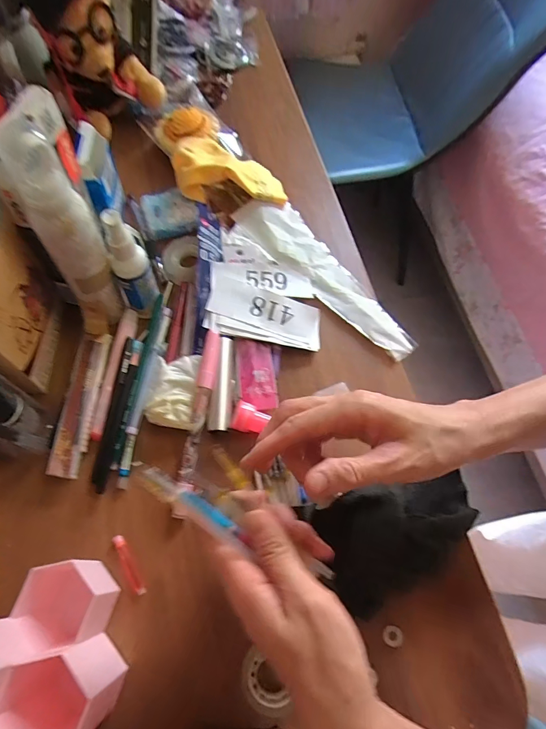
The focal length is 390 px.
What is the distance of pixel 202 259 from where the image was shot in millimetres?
421

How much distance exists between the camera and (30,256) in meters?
0.346

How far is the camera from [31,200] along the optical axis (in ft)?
0.905

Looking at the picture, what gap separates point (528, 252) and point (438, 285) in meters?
0.537

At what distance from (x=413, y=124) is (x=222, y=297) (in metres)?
1.032

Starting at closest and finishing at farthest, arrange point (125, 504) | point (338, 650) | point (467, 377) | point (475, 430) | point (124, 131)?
point (338, 650) → point (475, 430) → point (125, 504) → point (124, 131) → point (467, 377)

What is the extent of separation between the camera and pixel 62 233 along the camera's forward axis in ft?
0.968

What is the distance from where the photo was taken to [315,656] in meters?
0.172

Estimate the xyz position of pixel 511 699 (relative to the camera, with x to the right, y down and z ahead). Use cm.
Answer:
(17.4, 24.7, 27.3)

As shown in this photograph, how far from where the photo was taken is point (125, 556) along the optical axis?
0.977 feet

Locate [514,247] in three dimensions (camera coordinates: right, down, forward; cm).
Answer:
(56.1, -26.3, 103.4)

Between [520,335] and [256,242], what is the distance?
87.2 centimetres

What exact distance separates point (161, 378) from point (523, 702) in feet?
1.248

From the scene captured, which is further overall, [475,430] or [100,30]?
[100,30]

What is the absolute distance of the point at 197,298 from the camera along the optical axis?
0.410 m

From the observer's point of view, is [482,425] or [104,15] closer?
[482,425]

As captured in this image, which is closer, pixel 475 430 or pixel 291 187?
pixel 475 430

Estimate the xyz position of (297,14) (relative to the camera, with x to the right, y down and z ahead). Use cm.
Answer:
(5.2, -95.1, 123.5)

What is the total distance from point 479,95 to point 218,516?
1147 mm

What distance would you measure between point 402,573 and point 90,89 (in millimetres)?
621

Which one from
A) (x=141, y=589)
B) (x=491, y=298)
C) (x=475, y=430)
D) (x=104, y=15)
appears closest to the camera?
(x=475, y=430)

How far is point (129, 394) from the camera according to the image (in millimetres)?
354

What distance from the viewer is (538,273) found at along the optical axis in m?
1.018
